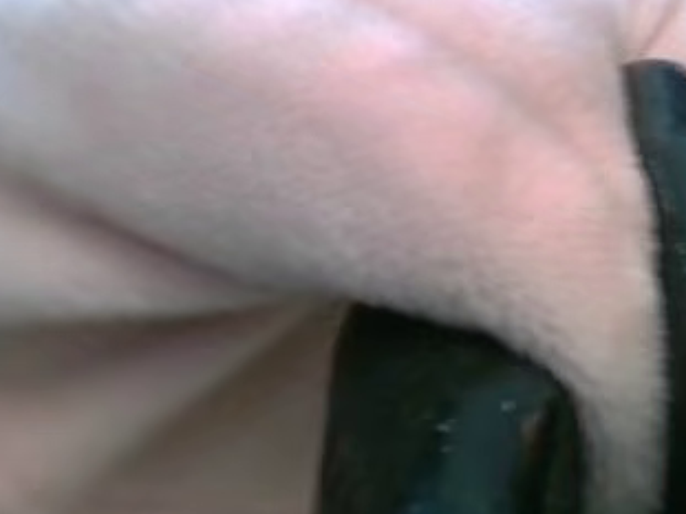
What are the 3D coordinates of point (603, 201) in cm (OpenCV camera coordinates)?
(1.8, -0.4, 5.8)

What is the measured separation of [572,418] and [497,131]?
1.9 centimetres

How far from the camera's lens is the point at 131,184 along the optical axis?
64mm

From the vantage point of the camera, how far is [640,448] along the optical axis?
0.06 m

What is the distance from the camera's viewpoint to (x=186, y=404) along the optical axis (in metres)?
0.08

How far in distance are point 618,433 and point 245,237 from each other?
0.03 m

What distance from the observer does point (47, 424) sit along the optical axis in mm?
85

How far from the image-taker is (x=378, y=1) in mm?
64

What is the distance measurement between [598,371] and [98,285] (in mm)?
37

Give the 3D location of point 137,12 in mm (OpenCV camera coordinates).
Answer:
(-15, -18, 65)

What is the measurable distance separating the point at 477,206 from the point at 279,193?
0.042 ft

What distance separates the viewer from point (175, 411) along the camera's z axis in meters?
0.08

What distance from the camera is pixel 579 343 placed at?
2.17 inches

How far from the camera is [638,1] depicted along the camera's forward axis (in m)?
0.09

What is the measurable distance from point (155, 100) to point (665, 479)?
43 millimetres

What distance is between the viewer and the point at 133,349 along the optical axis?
2.97 inches

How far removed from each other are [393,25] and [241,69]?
0.01 metres

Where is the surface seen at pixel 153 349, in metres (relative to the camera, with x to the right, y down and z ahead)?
(-0.015, 0.007, 0.075)
